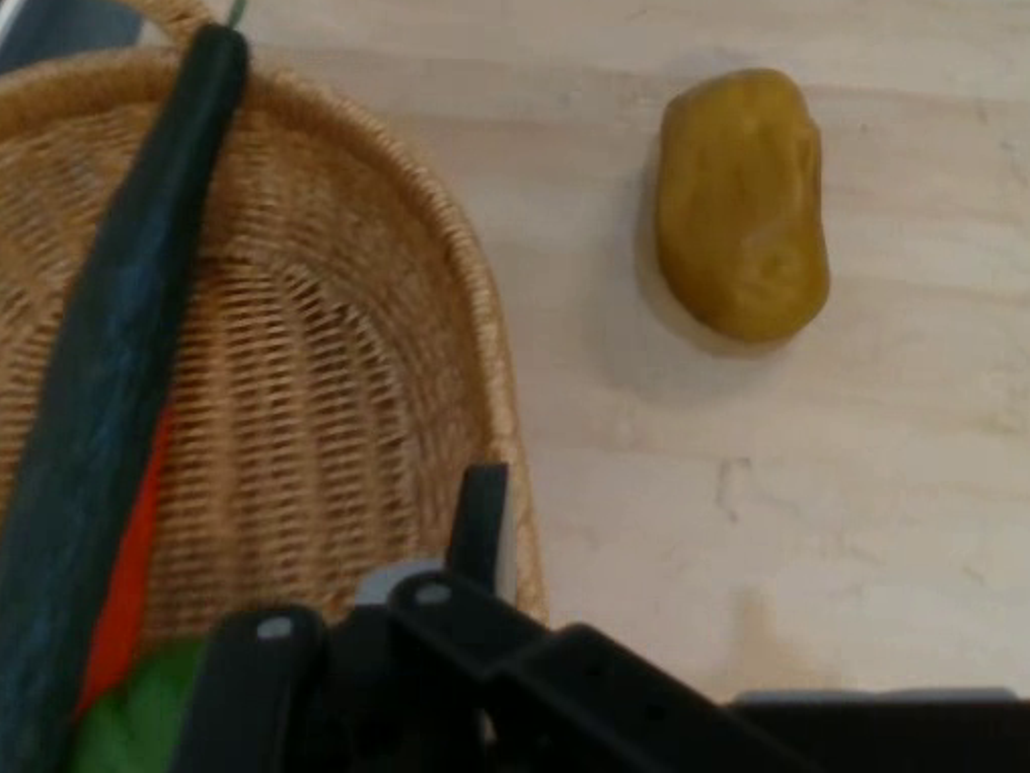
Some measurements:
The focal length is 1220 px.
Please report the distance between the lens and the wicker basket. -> 17.1 inches
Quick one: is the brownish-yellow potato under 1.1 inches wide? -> no
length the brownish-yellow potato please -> 3.5 inches
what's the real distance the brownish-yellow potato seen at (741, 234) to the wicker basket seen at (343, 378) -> 5.9 inches
